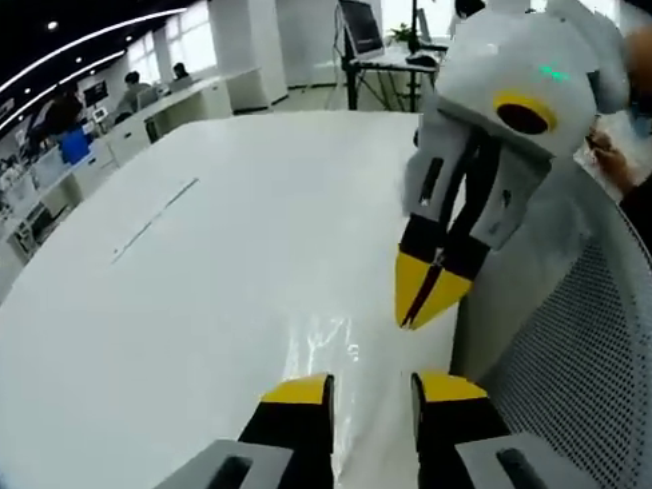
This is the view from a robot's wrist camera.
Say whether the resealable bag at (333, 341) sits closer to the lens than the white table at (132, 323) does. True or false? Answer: True.
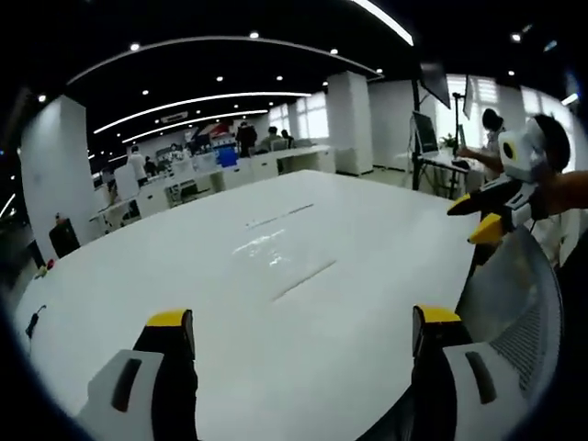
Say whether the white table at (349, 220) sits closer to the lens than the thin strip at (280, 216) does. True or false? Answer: True.
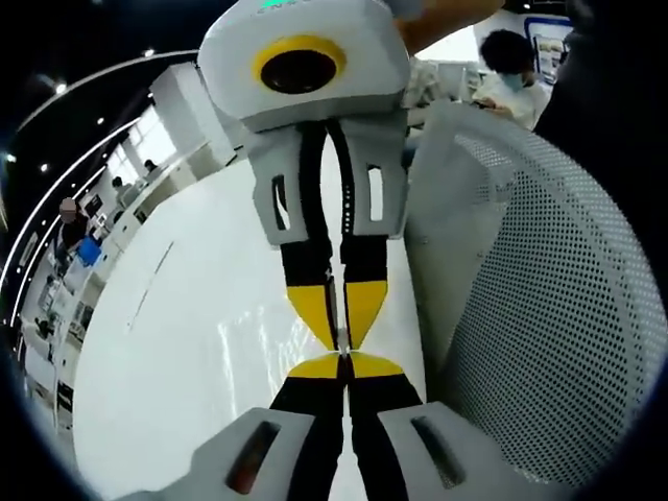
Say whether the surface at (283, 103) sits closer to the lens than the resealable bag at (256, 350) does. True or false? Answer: True.
